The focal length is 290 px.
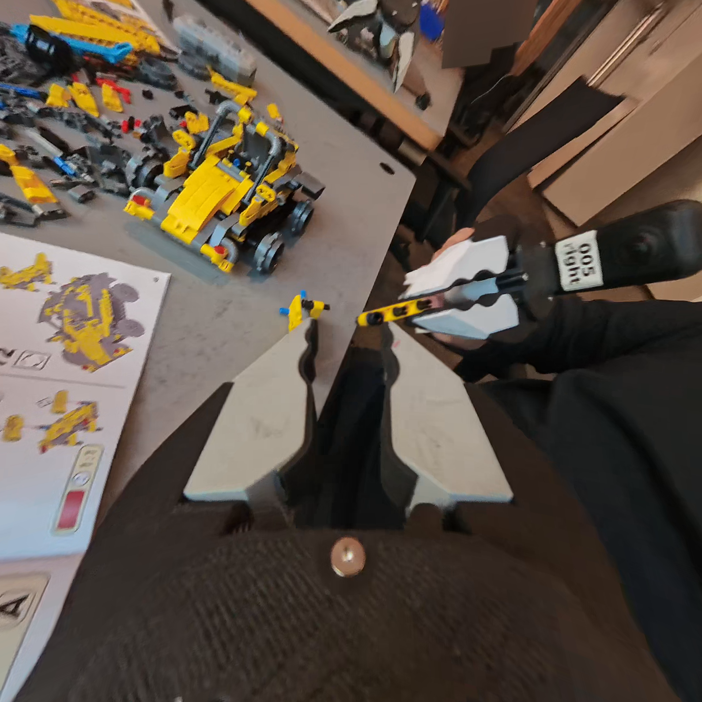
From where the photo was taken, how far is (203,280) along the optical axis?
0.808ft

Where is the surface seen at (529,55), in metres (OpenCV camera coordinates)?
(1.595, -2.643, 2.636)

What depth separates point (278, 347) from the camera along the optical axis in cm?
11.1

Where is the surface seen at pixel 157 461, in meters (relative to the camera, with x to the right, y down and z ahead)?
(-0.046, 0.026, 0.069)

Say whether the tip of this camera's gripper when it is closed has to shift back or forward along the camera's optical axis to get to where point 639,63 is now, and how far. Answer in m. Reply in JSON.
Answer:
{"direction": "forward", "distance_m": 4.376}

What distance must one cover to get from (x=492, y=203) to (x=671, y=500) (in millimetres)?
4042

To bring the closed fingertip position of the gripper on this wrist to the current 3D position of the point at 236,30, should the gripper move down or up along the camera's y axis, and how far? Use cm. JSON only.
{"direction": "up", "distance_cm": 62.2}

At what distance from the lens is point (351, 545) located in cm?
5.2

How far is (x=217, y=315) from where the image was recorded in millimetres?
236

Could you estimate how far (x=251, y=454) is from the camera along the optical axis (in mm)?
71

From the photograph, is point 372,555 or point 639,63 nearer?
point 372,555

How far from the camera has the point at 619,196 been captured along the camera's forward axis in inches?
183.56

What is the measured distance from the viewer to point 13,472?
0.427 feet

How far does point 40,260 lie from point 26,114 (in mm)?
151

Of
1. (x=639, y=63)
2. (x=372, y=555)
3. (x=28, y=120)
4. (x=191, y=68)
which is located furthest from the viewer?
(x=639, y=63)

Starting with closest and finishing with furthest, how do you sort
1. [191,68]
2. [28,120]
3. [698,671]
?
[698,671]
[28,120]
[191,68]

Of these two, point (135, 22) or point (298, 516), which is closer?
point (298, 516)

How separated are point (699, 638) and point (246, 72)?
28.01 inches

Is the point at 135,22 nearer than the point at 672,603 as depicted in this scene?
No

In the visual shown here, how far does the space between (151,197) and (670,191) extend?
6.911 metres

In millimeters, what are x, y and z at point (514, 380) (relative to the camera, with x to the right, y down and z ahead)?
(182, 33, 329)

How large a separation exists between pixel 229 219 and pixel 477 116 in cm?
306.2

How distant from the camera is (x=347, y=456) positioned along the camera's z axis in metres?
0.309

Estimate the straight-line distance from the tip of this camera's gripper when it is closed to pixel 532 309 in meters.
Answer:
0.154

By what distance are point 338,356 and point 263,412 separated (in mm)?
193

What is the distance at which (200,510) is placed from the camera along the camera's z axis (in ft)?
0.198

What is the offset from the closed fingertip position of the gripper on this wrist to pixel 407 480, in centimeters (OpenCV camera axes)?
(1.4, 4.6, -8.3)
